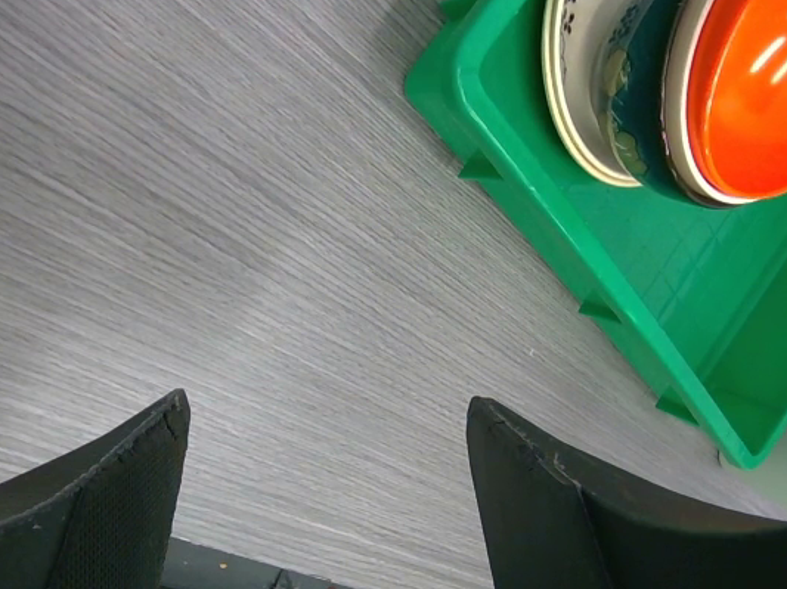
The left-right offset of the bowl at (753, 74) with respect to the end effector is 17.2 centimetres right.
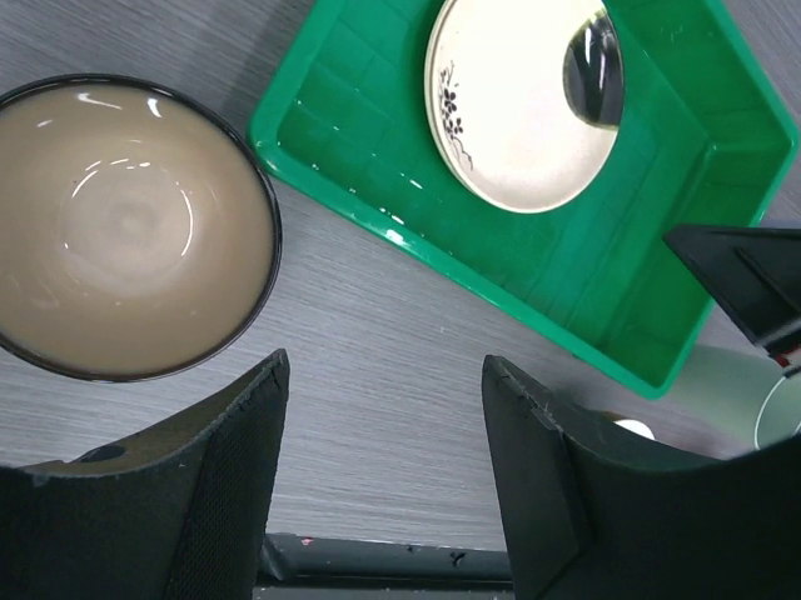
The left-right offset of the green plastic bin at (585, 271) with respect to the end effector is 15.6 centimetres right.
